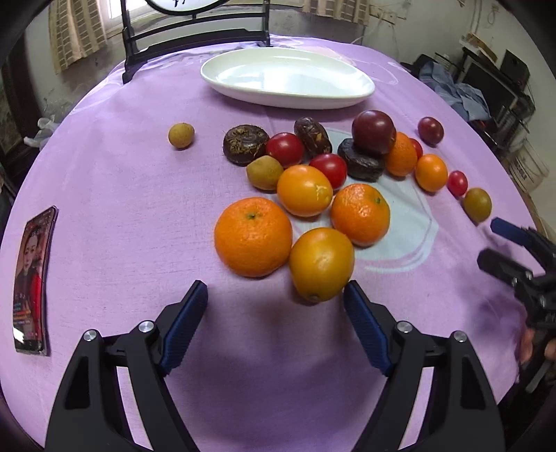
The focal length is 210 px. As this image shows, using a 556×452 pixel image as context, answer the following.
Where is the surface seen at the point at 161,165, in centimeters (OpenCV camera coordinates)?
(-10.5, -5.9, 17.3)

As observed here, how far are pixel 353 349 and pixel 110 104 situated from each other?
464mm

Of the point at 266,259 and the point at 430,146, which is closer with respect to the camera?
the point at 266,259

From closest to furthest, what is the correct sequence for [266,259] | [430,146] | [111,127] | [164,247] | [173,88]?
1. [266,259]
2. [164,247]
3. [111,127]
4. [430,146]
5. [173,88]

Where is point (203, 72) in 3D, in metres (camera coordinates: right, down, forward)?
(-0.095, -0.207, 0.215)

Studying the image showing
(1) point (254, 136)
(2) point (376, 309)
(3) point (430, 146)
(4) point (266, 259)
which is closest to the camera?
(2) point (376, 309)

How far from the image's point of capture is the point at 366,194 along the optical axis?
0.421 ft

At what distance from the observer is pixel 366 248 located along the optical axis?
0.143 meters

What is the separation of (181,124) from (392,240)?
0.696ft

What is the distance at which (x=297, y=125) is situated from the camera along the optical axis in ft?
0.533

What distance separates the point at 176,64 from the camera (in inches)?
12.54

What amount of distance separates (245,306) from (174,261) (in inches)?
2.21

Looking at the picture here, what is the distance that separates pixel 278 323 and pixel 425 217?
0.515ft

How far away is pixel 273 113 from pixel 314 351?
23.1 cm

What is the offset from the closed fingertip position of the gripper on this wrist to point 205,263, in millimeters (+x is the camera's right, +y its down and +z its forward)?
(-45, -13, 2)

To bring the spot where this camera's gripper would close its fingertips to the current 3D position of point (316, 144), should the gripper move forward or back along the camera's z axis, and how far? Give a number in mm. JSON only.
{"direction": "forward", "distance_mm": 29}

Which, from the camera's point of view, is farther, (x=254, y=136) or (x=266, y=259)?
(x=254, y=136)

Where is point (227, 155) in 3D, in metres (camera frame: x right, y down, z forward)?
(-0.040, -0.063, 0.172)

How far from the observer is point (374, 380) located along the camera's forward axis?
9.7 cm

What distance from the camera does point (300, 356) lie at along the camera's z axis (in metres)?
0.107

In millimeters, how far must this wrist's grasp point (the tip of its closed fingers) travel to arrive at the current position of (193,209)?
81

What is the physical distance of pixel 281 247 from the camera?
113 mm

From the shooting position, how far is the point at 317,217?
15.3cm

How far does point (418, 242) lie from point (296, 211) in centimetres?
10.8

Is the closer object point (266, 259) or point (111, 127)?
point (266, 259)

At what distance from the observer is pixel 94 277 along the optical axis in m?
0.117

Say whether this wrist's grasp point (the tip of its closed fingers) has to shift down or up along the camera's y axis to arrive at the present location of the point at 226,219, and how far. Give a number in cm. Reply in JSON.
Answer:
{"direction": "up", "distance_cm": 4.0}
